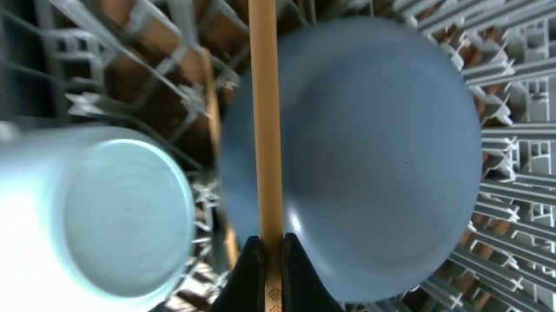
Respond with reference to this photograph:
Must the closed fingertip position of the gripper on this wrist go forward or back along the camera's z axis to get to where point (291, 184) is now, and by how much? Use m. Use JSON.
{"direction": "forward", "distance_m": 0.054}

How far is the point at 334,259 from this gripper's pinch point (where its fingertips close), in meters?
0.07

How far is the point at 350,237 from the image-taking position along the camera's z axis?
15.9cm

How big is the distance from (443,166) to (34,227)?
21.0 centimetres

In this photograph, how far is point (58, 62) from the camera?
0.20 m

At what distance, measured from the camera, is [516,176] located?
0.30 m

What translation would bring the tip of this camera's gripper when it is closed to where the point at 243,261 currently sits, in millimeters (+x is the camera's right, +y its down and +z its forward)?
(-8, -7, -21)

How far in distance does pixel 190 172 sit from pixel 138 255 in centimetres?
9.6

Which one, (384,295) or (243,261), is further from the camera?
(384,295)

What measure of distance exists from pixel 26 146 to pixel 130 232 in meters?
0.06

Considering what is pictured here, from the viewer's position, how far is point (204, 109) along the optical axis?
0.758 ft

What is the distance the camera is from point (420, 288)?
299 millimetres

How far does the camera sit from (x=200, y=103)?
23.0 centimetres

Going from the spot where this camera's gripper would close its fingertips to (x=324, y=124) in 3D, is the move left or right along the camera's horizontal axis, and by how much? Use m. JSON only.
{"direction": "right", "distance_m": 0.027}

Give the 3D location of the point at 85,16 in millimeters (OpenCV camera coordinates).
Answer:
(-138, -100, 203)

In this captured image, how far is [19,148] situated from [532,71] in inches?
16.09

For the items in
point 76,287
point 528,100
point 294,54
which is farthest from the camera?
point 528,100

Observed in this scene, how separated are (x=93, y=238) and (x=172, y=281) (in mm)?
54

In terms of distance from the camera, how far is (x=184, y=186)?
181mm

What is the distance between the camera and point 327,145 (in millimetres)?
153

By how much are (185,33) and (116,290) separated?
185mm

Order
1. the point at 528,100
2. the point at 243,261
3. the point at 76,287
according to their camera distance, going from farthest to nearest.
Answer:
the point at 528,100, the point at 76,287, the point at 243,261

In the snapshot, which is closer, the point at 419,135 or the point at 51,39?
the point at 419,135

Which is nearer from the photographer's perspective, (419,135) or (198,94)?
(419,135)

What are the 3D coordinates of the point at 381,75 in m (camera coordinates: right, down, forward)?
(0.060, -0.045, 0.160)

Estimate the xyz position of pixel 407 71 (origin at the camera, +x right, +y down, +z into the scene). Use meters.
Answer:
(0.078, -0.049, 0.166)

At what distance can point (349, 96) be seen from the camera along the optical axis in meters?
0.15
